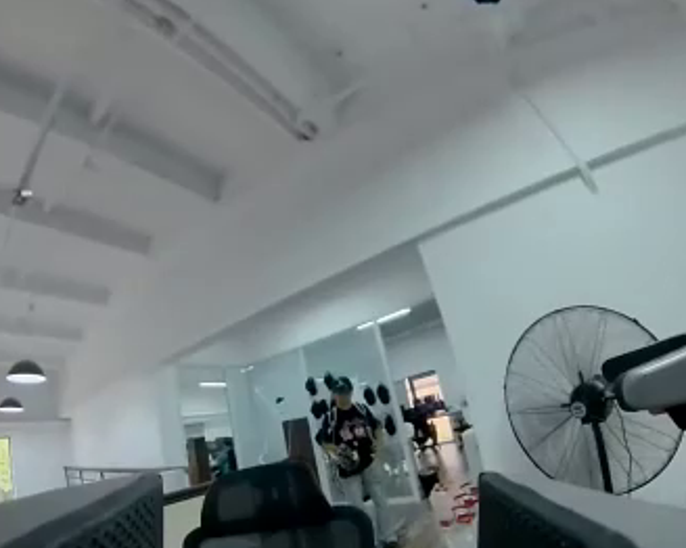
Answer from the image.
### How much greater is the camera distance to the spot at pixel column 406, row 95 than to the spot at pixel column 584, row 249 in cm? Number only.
81

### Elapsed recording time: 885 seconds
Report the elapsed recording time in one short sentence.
The elapsed recording time is 885 seconds.

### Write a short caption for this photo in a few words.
Tilted view of a white-walled office

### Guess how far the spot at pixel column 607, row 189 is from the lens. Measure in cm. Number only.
148

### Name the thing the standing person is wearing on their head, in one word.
Cap

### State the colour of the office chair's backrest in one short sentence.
The backrest of the office chair is black.

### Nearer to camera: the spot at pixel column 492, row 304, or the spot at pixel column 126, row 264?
spot at pixel column 492, row 304

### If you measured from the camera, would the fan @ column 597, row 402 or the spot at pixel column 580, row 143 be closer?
fan @ column 597, row 402

